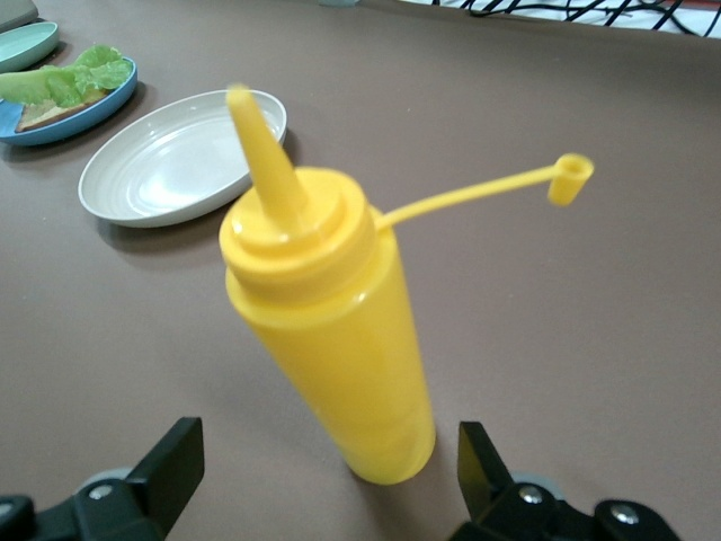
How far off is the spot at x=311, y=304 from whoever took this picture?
0.104 m or so.
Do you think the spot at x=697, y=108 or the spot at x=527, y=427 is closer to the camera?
That's the spot at x=527, y=427.
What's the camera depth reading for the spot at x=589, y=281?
Looks like 0.254 m.
